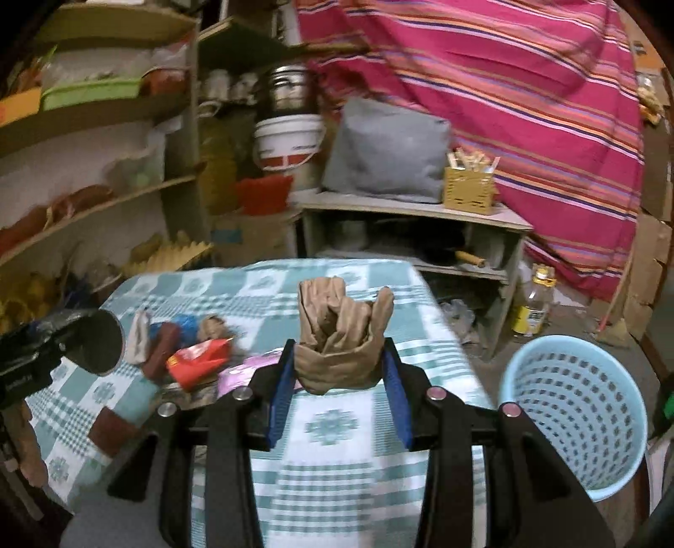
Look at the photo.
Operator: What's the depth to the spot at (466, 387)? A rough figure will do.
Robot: I'd say 24 cm.
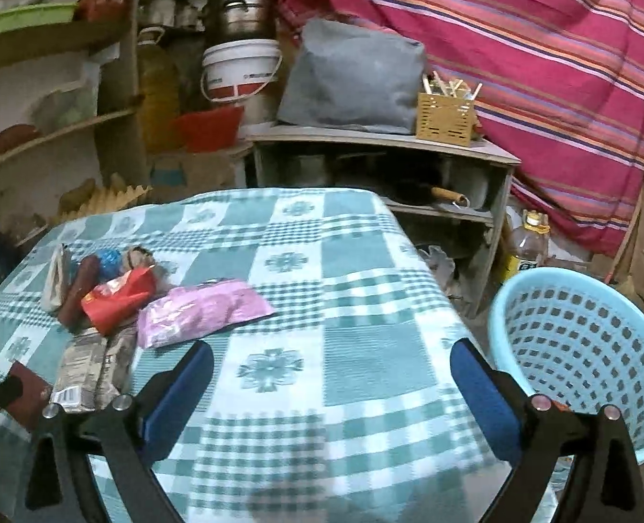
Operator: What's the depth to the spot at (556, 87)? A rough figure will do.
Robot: I'd say 71 cm.
